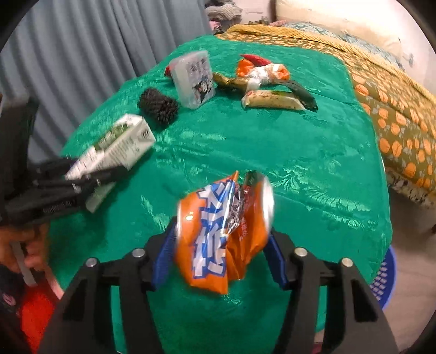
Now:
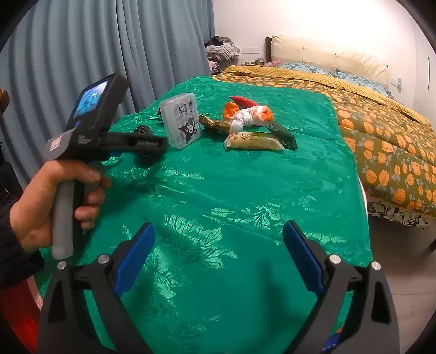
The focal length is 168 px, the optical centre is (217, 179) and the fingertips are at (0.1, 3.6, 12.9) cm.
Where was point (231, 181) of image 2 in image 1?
[255, 142]
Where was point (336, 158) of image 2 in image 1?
[356, 123]
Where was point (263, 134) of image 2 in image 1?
[282, 93]
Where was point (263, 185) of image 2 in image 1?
[288, 146]
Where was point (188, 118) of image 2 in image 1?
[201, 77]
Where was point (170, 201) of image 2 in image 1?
[192, 166]
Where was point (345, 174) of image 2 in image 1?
[365, 141]
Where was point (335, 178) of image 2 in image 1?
[356, 144]
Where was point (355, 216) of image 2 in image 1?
[377, 186]
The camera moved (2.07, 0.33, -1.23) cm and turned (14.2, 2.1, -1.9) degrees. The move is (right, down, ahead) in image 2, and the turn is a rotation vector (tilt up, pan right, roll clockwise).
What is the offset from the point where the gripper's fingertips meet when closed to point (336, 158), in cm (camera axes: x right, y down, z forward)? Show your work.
Same point in image 1: (356, 123)
Lens distortion: too large to triangulate
Depth ~ 22.7 cm
Right of the camera ~ 19.8 cm
Down from the camera ~ -3.6 cm
Offset = (right, down, depth) - fingertips = (19.8, -3.6, 22.7) - (0.1, 3.6, 12.9) = (19.7, -7.2, 9.8) cm
Is that point where the fingertips would close? no
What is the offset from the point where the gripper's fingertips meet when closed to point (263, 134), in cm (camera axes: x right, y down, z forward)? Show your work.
Same point in image 1: (282, 93)
Lens distortion: too large to triangulate
Depth ~ 25.9 cm
Right of the camera ~ 7.3 cm
Down from the camera ~ -7.4 cm
Offset = (right, down, depth) - fingertips = (7.3, -7.4, 25.9) - (0.1, 3.6, 12.9) = (7.2, -11.0, 13.0) cm
Is that point where the fingertips would close? no
